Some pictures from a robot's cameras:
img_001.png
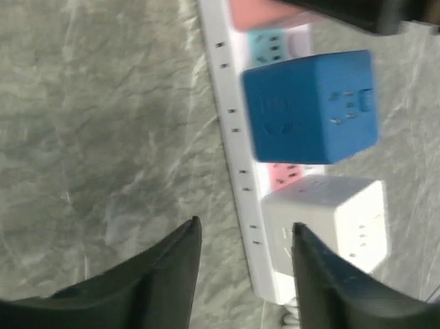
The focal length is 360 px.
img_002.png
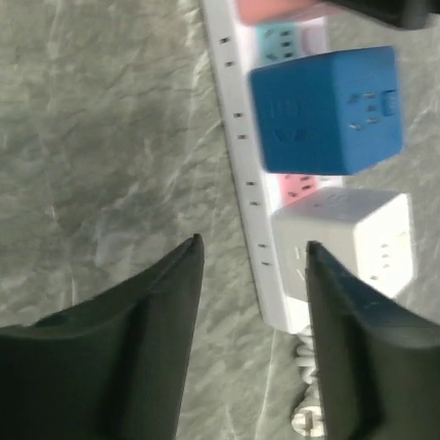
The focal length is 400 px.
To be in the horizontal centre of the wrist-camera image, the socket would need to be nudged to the left.
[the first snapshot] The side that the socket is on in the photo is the right.
